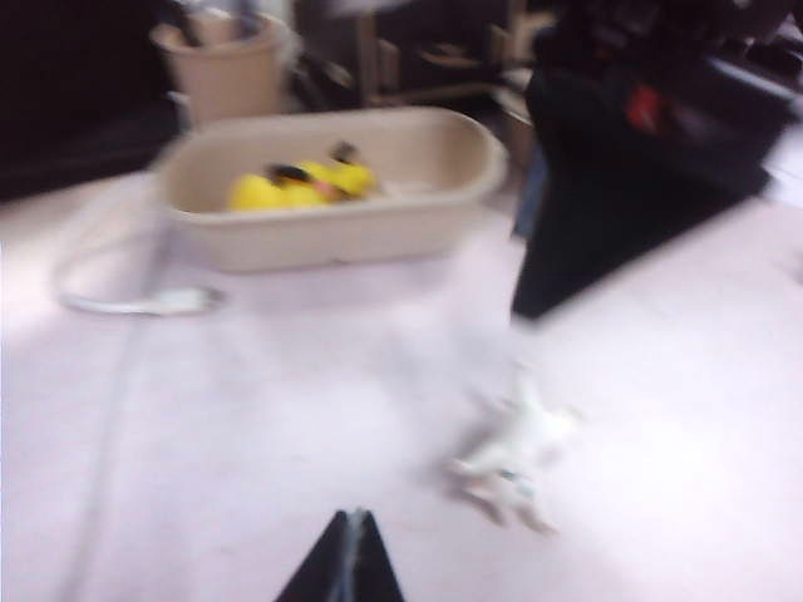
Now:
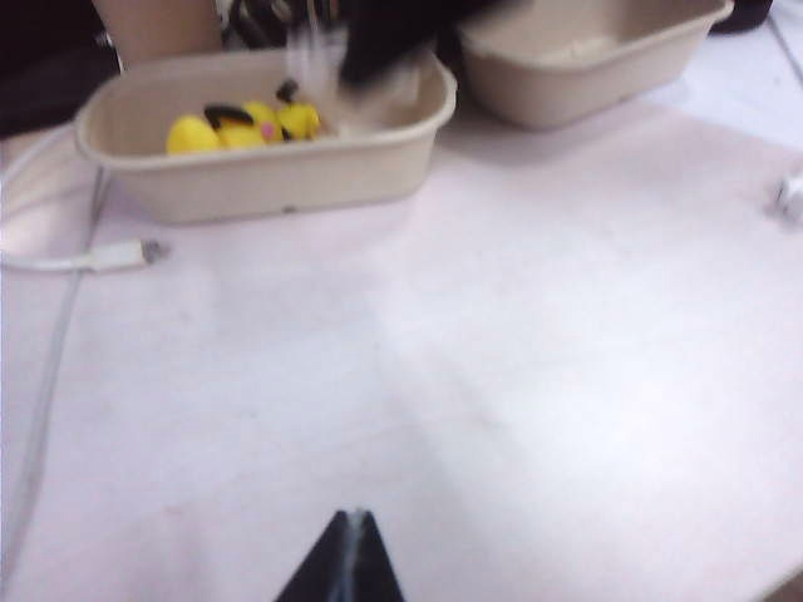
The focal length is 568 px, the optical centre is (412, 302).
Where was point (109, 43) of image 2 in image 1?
[180, 100]
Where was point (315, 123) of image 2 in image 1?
[369, 183]
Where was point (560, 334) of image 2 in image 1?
[599, 394]
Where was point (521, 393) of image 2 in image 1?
[560, 451]
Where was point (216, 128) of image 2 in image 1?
[279, 186]
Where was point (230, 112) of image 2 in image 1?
[291, 171]
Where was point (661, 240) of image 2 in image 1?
[701, 305]
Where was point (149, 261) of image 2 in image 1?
[209, 307]
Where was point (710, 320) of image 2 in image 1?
[751, 387]
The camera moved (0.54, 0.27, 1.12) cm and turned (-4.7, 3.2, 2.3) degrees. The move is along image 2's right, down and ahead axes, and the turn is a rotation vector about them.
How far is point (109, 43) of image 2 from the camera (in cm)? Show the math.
In image 1: (180, 100)
Lens distortion: small
With the camera's turn undone = (180, 100) rotated by (4.7, -3.2, -2.3) degrees = (124, 51)
Parallax in x = 124 - 109 = 15 px
Pixels from centre = 124 - 412 = -288 px
Depth = (focal length * move right - pixels from centre * move ahead) / parallax = (568 * 0.54 - (-288) * 1.12) / 15 = (306.72 - (-322.56)) / 15 = 629.28 / 15 = 42.0 cm
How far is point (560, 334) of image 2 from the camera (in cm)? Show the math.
In image 1: (599, 394)
Lens distortion: small
With the camera's turn undone = (599, 394) rotated by (4.7, -3.2, -2.3) degrees = (565, 339)
Parallax in x = 565 - 560 = 5 px, too small to triangulate
Depth ≈ 23.8 cm
